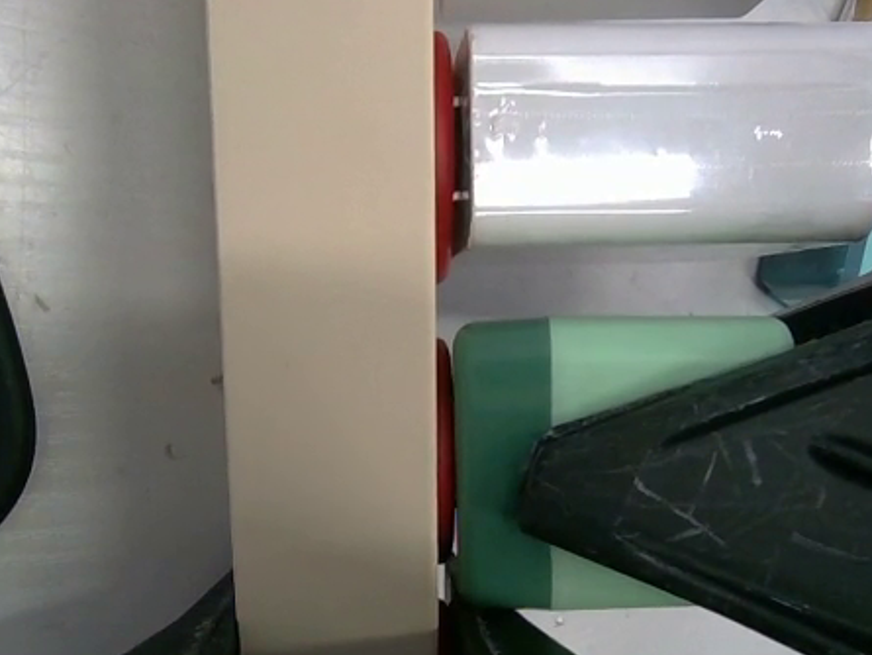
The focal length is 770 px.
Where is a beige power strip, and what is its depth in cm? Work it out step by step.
Location: (320, 46)
Opposite edges: (227, 434), (435, 431)
Span in the image = √((435 - 227)² + (434 - 431)²) = 208 px
Physical span ≈ 2.7 cm
Distance from the camera = focal length · physical span / span in the image = 770 · 2.7 / 208 = 10.0 cm
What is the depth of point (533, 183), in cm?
10.0
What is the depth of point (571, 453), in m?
0.099
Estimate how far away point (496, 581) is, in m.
0.106
